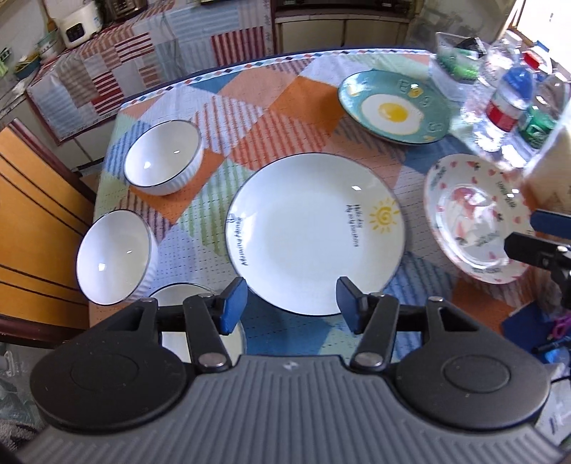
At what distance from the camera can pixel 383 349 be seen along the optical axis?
63mm

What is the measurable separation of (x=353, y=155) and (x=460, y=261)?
8.46 inches

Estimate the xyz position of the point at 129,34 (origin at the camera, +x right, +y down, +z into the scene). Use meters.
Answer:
(-0.729, -0.846, 0.820)

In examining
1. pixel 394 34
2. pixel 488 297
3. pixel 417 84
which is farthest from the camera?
pixel 394 34

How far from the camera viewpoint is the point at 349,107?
1.316 feet

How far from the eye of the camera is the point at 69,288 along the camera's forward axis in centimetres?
37.1

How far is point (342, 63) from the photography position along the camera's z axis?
51.0 cm

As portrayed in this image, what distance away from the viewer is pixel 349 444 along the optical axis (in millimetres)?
35

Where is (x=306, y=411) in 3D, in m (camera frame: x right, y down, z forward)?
(0.004, 0.039, 0.044)

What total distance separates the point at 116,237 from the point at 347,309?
12.17 inches

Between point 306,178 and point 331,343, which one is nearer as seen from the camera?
point 331,343

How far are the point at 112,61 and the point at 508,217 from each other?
1.531m

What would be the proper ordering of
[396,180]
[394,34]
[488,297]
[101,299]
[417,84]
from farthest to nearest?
1. [394,34]
2. [417,84]
3. [396,180]
4. [488,297]
5. [101,299]

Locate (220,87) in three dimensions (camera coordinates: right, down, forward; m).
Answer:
(-0.139, -0.269, 0.483)

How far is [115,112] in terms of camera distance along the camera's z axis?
3.789ft

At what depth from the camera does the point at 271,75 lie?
19.43 inches

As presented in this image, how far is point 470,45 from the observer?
0.389 m

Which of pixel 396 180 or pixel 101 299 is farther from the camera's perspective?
pixel 396 180

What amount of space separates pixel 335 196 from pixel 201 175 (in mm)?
198

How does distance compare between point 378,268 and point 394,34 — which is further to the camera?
point 394,34

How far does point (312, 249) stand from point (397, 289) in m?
0.113

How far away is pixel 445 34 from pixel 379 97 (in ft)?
0.805

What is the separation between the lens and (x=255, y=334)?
0.274 metres
